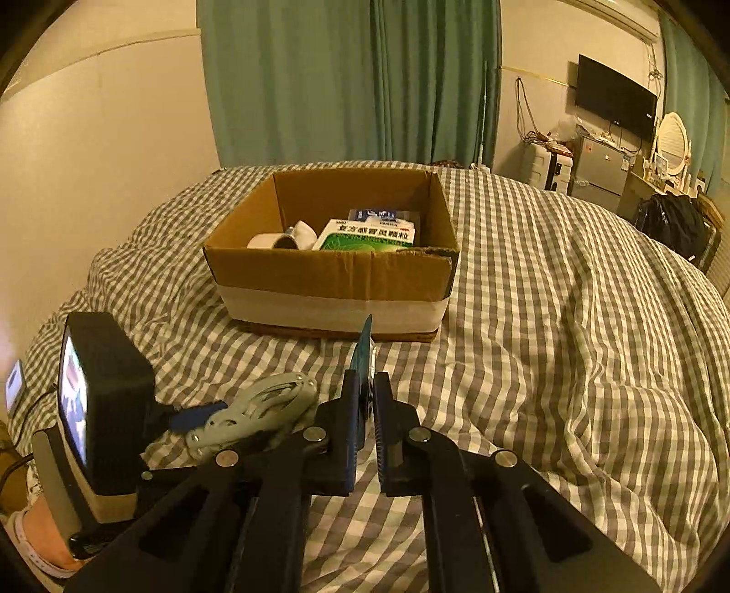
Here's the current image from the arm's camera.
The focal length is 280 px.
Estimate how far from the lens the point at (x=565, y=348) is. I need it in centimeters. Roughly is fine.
23 centimeters or so.
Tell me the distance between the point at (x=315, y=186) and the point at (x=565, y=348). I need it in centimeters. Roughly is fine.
Around 35 centimeters.
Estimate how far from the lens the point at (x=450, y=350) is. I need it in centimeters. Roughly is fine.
Roughly 26 centimeters from the viewpoint.
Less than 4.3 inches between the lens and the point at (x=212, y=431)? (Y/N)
N
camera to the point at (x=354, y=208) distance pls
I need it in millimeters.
Looks like 360 millimeters.
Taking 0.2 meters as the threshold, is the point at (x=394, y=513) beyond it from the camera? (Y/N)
N
